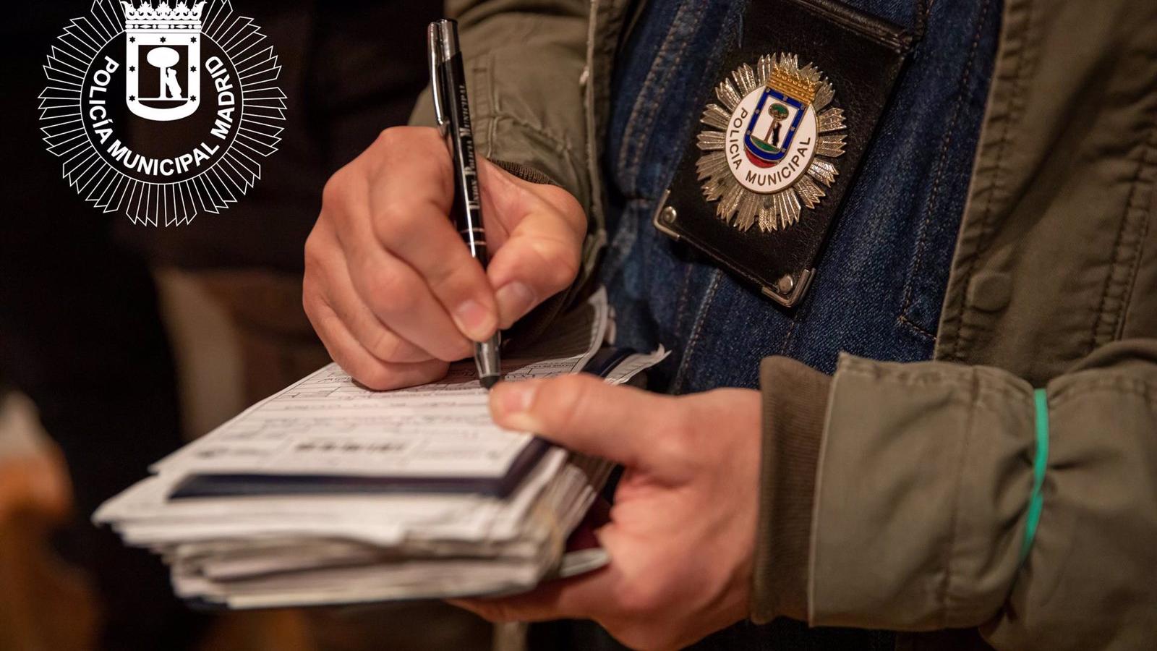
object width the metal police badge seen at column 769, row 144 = 5.5 cm
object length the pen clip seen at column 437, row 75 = 4.4 cm
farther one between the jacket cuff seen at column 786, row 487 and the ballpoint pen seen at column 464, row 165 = the ballpoint pen
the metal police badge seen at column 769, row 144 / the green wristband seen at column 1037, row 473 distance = 15.6 cm
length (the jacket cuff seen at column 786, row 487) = 7.9 cm
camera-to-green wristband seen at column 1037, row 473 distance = 27.8 cm
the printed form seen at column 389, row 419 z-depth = 30.6 cm
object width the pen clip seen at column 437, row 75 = 0.4 cm
